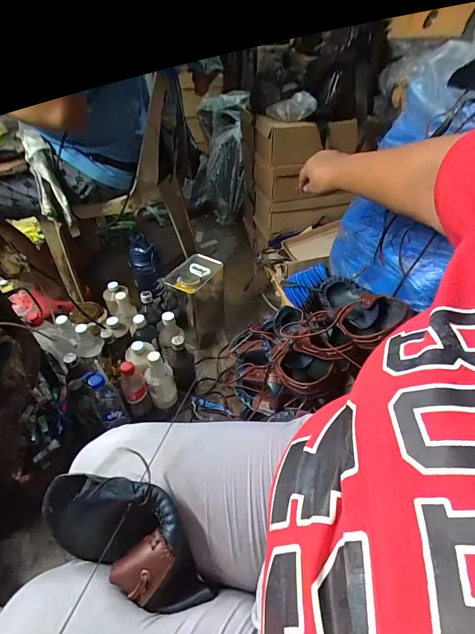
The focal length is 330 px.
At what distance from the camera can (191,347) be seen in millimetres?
1035

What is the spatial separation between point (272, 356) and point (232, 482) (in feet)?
1.496

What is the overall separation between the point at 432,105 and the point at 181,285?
2.071 feet

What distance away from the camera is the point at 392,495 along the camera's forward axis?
15.5 cm

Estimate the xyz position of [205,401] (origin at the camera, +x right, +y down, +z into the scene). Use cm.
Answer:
(-8.7, 22.6, 88.8)

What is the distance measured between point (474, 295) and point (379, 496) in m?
0.122

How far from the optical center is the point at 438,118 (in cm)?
52.8

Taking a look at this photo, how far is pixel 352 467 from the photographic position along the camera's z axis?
0.185m

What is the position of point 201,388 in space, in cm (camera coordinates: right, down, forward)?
(-9.8, 19.7, 91.3)

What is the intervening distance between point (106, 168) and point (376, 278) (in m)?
0.682

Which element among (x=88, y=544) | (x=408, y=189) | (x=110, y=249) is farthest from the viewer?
(x=110, y=249)

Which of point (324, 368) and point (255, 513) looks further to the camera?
point (324, 368)

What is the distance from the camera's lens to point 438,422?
156mm

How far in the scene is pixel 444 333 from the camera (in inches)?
7.06

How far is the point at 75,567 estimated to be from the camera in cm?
34.1

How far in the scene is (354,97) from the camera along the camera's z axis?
3.149 ft

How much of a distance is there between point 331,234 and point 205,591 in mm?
1031

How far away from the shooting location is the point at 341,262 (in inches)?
31.61

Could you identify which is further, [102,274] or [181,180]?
[102,274]

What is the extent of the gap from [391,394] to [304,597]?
0.407 feet

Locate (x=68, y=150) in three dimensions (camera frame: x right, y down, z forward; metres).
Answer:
(-0.392, -0.385, 0.772)

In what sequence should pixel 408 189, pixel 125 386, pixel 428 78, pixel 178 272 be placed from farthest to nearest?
1. pixel 178 272
2. pixel 125 386
3. pixel 428 78
4. pixel 408 189
